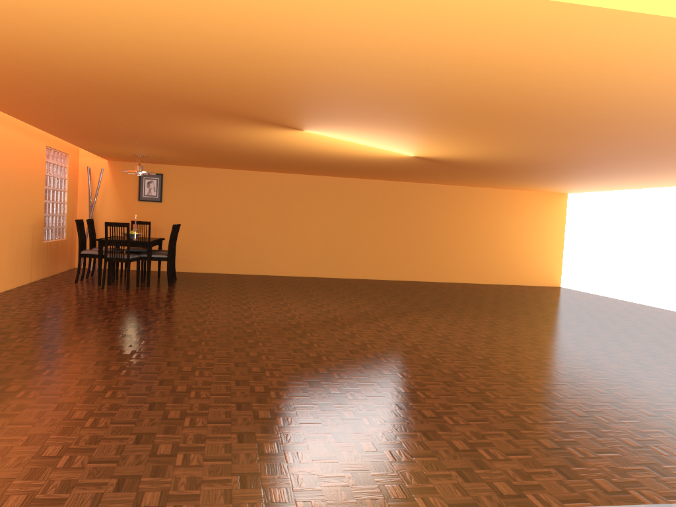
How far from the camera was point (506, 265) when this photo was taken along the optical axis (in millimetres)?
10563

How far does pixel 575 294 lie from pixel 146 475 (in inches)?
342

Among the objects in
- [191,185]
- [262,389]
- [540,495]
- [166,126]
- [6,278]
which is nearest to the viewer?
[540,495]

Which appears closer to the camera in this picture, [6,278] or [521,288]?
[6,278]

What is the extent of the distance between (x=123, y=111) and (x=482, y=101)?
2.77 meters

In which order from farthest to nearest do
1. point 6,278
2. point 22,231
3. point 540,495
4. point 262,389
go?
1. point 22,231
2. point 6,278
3. point 262,389
4. point 540,495

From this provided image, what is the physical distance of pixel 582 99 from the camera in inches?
129

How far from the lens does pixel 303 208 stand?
9.83 metres

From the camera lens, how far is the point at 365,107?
12.6 feet

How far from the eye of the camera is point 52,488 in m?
1.97

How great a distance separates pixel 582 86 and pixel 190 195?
7.43 meters

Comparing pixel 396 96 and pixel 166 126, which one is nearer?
pixel 396 96

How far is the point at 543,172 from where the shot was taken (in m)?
7.28

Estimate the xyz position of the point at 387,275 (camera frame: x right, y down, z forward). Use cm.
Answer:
(85, 38, 1017)

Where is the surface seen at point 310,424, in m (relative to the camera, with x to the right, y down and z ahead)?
(-0.13, 0.80, 2.73)

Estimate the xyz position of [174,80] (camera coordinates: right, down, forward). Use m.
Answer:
(-0.94, -1.00, 3.38)

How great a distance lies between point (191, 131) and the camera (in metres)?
5.41

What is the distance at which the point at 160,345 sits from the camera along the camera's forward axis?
4176 millimetres

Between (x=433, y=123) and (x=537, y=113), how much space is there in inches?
31.6

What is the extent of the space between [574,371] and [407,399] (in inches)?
60.7

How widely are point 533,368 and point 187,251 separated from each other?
6.66 metres

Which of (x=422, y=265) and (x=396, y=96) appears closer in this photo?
(x=396, y=96)

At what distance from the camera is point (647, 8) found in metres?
1.98
